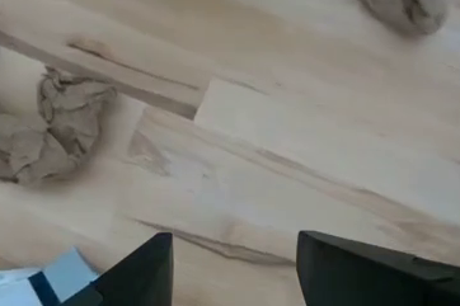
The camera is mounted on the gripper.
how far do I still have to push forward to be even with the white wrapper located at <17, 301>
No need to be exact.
86 millimetres
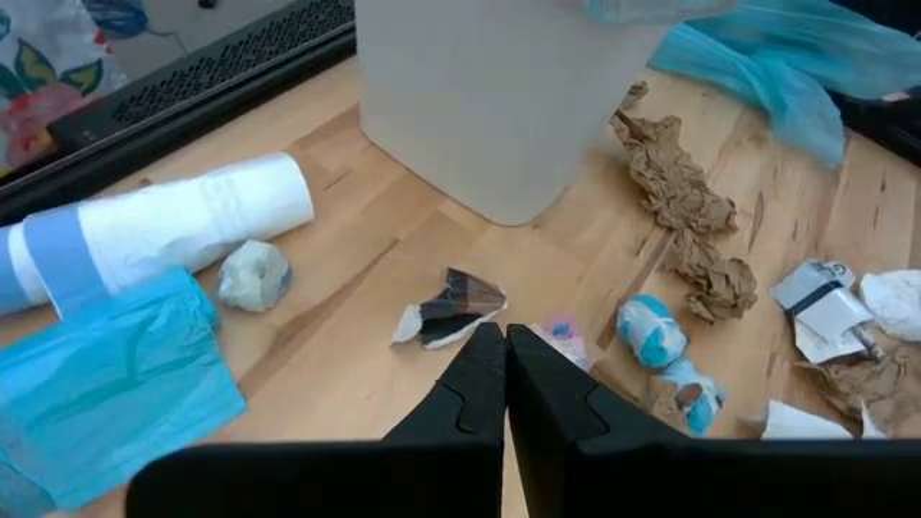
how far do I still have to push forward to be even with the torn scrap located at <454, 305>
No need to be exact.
189 millimetres
